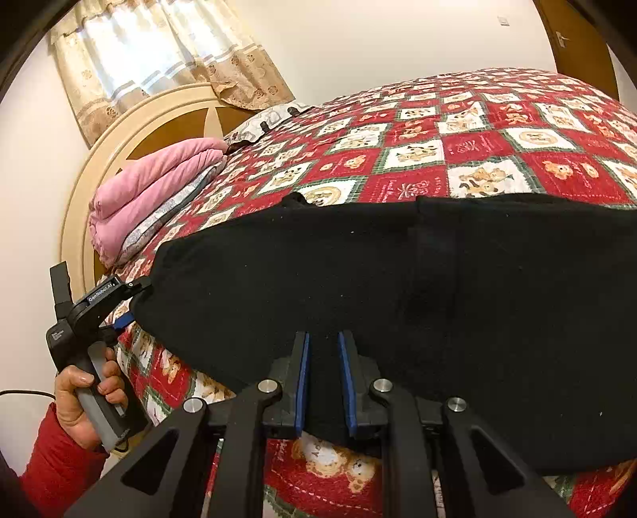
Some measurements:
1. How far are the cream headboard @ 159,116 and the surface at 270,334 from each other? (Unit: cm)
~130.6 cm
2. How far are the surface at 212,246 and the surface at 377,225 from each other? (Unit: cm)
~18.1 cm
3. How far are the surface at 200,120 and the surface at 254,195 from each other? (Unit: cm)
~113.0 cm
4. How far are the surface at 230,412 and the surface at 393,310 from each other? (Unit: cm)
~8.8 cm
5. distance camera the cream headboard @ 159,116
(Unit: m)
~0.818 m
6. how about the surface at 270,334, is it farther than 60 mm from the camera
yep
